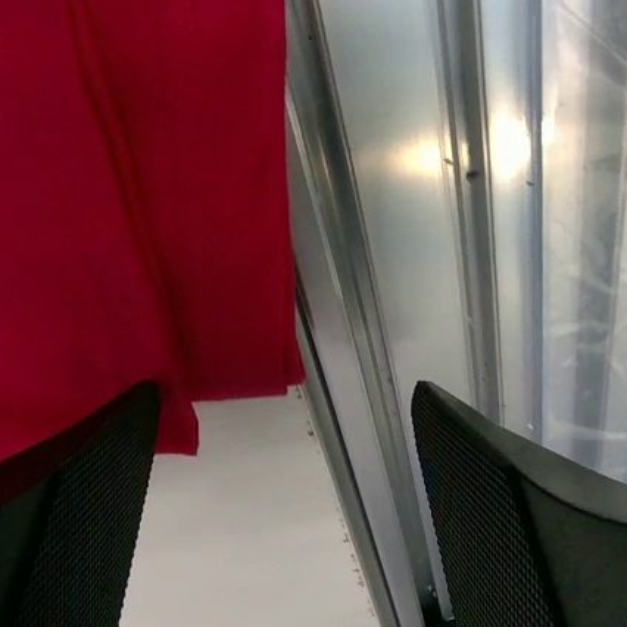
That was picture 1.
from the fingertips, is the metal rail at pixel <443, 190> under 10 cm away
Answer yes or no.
yes
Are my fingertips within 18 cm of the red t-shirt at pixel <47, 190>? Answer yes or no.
yes
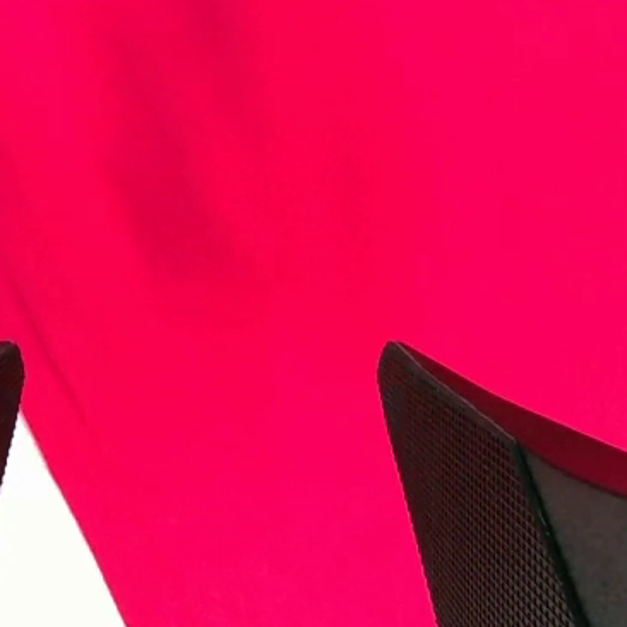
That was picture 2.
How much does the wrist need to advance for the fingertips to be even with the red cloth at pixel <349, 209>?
about 6.0 cm
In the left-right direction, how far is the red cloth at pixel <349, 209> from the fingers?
right by 4.4 cm
